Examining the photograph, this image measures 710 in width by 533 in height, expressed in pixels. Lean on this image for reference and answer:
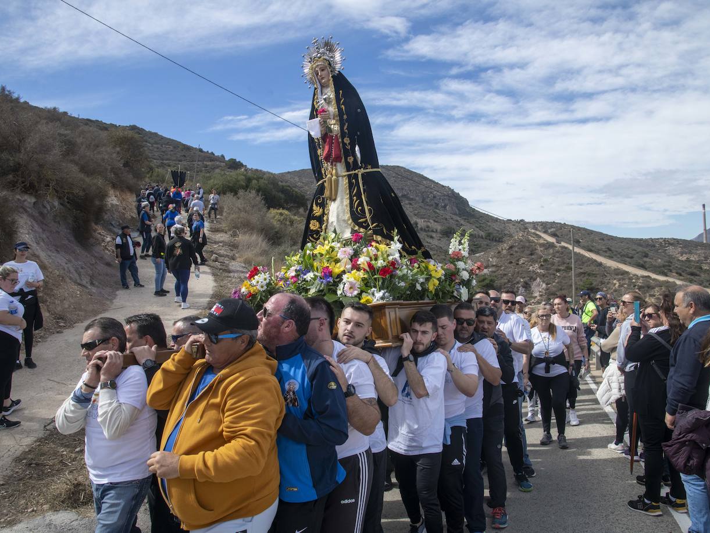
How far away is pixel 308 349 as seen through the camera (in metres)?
3.02

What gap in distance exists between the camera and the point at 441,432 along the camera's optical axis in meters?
4.04

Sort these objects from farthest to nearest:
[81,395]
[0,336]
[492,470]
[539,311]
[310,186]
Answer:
[310,186], [539,311], [0,336], [492,470], [81,395]

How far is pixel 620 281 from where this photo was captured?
37741mm

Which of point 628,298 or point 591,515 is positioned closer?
point 591,515

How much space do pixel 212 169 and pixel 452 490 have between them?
58.7 m

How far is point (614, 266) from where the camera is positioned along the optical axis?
137 feet

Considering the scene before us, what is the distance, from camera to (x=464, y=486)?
457cm

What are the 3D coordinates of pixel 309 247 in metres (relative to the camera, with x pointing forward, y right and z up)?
(5.44, -0.47, 0.20)

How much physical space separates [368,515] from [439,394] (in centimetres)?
100

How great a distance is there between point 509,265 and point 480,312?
4074 cm

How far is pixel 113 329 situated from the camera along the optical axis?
325 centimetres

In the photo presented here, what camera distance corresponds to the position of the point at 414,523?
4.48 meters

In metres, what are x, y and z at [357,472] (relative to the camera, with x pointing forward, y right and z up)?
(3.28, 0.02, -1.26)

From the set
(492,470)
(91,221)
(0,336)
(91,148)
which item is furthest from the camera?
(91,148)

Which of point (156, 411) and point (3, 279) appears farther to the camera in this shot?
point (3, 279)

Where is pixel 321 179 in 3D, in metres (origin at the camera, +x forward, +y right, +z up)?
(6.33, -0.40, 1.03)

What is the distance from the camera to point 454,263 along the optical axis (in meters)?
5.61

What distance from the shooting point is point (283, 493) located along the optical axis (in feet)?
9.21

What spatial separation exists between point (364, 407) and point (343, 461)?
1.41ft

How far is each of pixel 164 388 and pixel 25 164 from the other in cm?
1530

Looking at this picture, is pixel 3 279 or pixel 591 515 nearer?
pixel 591 515

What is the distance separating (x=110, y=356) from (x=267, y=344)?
33.8 inches
